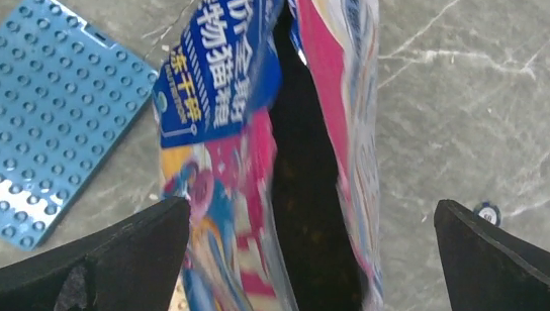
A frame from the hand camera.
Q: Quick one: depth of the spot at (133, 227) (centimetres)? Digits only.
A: 11.5
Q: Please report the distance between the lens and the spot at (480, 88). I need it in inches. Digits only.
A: 19.6
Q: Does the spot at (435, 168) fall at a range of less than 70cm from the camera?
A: Yes
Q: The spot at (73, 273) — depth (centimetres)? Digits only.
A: 8.8
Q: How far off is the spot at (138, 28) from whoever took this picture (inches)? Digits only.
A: 16.9
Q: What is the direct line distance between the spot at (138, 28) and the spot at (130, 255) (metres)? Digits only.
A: 0.361
